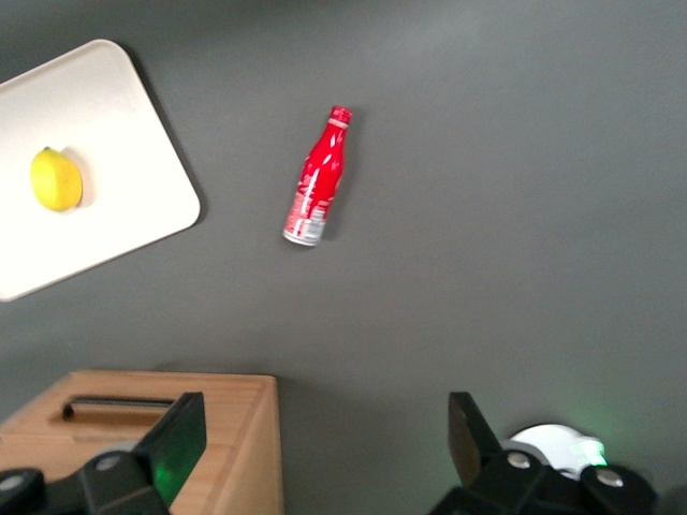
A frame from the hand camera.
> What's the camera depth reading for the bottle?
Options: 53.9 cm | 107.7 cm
53.9 cm
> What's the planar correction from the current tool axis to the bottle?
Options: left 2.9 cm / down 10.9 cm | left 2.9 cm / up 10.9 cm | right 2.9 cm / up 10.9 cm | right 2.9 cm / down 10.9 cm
left 2.9 cm / up 10.9 cm
